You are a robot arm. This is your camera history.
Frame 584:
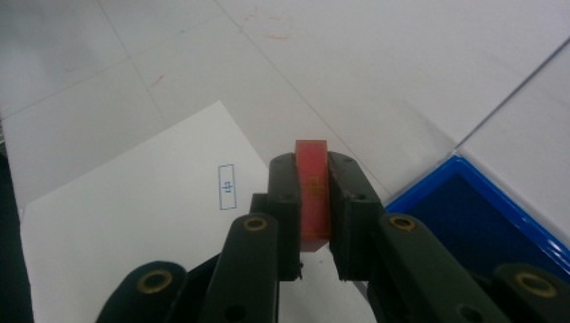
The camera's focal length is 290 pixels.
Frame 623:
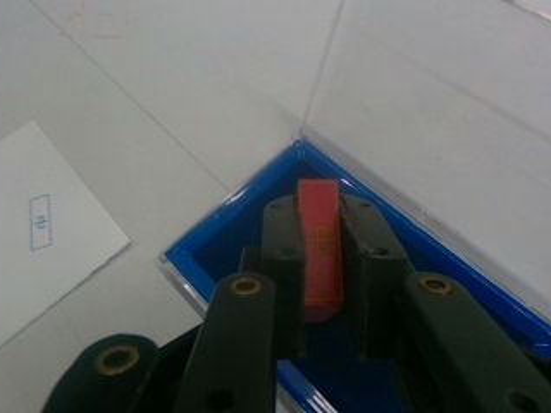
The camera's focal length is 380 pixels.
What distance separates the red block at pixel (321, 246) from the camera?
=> 9.5 centimetres
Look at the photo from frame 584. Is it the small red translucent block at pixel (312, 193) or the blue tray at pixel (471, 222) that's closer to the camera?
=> the small red translucent block
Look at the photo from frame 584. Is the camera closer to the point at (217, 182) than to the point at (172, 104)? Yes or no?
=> yes
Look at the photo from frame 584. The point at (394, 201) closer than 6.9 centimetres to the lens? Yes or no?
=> no
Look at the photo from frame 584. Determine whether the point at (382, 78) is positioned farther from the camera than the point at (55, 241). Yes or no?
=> yes
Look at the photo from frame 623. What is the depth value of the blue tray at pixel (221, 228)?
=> 16.0 centimetres
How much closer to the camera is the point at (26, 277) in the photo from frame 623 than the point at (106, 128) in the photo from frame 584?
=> 3.8 centimetres
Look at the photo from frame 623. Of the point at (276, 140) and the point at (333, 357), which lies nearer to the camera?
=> the point at (333, 357)
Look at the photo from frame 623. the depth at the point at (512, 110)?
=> 19.7 centimetres
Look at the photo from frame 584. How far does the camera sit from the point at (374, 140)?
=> 18.9 centimetres
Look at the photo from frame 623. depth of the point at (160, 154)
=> 20.1 centimetres
